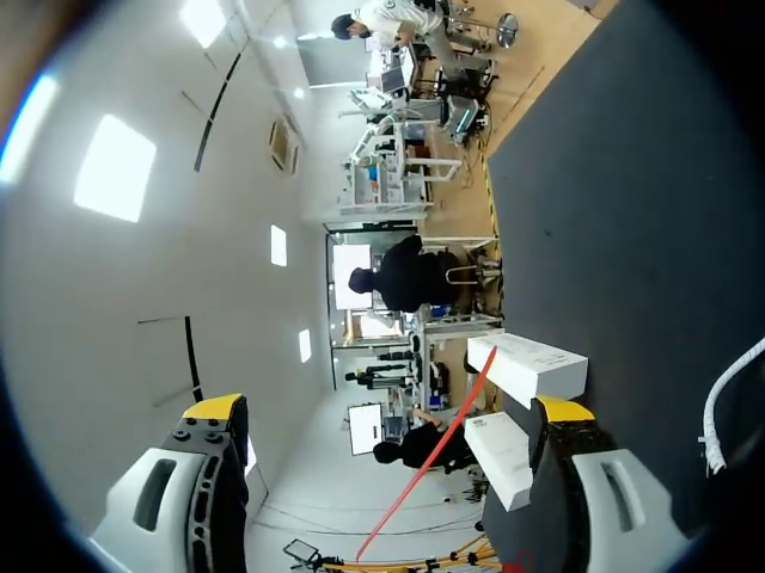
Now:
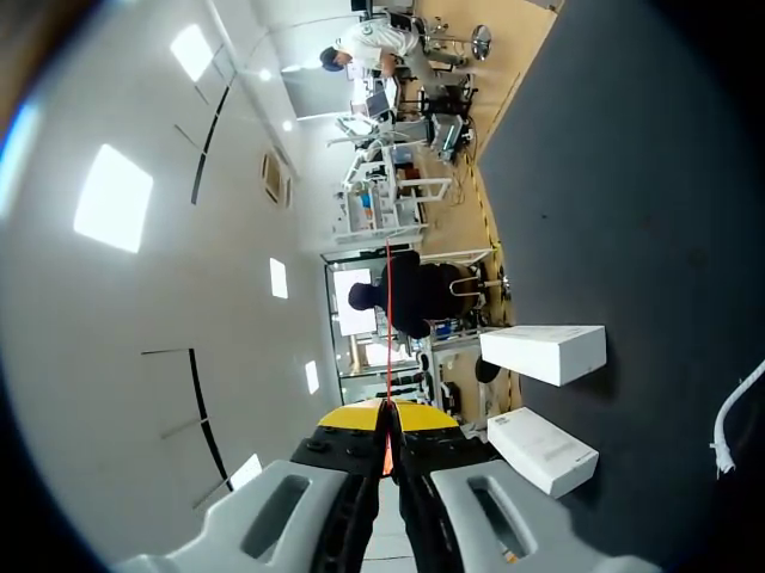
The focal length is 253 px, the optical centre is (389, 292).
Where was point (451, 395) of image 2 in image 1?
[440, 376]
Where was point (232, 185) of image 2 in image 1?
[237, 152]
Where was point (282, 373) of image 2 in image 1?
[276, 341]
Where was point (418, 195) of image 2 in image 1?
[427, 173]
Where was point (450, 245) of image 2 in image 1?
[453, 226]
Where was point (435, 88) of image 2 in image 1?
[454, 70]
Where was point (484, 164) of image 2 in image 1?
[495, 164]
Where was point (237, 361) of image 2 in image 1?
[232, 328]
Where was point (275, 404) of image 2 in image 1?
[267, 371]
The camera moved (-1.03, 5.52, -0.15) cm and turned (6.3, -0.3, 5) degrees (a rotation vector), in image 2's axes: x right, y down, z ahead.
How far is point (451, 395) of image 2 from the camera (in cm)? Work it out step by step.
In image 1: (440, 376)
Lens distortion: too large to triangulate
Estimated depth ≈ 376.8 cm
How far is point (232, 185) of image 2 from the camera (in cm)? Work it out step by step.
In image 1: (237, 152)
Lens distortion: too large to triangulate
Estimated depth ≈ 234.4 cm
